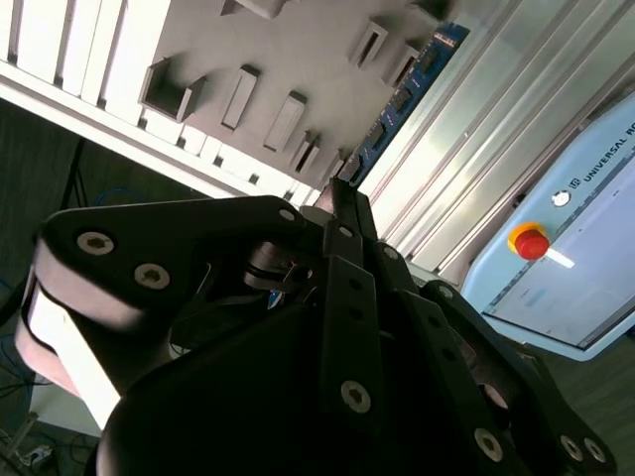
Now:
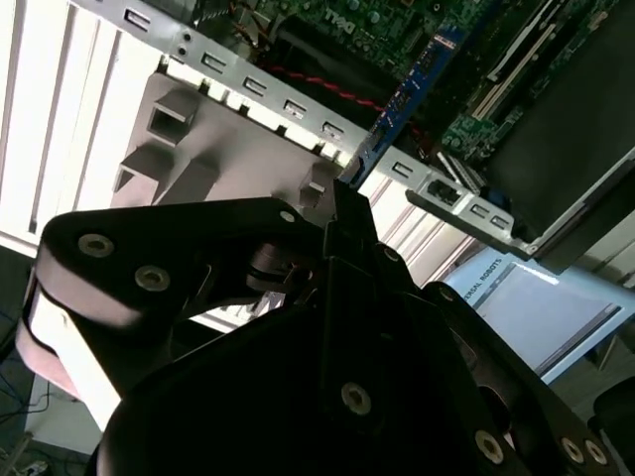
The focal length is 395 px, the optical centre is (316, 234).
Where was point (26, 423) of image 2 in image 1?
[31, 402]
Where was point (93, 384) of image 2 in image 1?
on the gripper
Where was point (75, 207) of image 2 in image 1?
[115, 45]
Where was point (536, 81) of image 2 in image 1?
out of view
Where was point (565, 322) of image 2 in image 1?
out of view
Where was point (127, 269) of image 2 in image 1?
on the gripper
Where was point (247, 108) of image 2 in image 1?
out of view
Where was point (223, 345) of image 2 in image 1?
on the gripper
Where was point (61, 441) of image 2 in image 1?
[67, 422]
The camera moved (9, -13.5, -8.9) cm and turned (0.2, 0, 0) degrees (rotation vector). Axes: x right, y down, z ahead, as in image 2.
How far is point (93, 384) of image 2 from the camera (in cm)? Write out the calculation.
Match in image 1: it moves with the camera, so can't triangulate
Estimated depth ~ 7.1 cm
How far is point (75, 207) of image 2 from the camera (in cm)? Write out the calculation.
Match in image 1: (115, 45)
Lens distortion: small
With the camera's turn undone = (115, 45) rotated by (-0.2, 0, 0) degrees = (115, 47)
Shift in y = 47 - 207 = -160 px
Pixels from centre = 47 - 234 = -187 px
Depth = (focal length * move down - pixels from centre * move ahead) / shift = (395 * (-13.5) - (-187) * (-8.9)) / (-160) = (-5332.5 - 1664.3) / (-160) = -6996.8 / (-160) = 43.7 cm
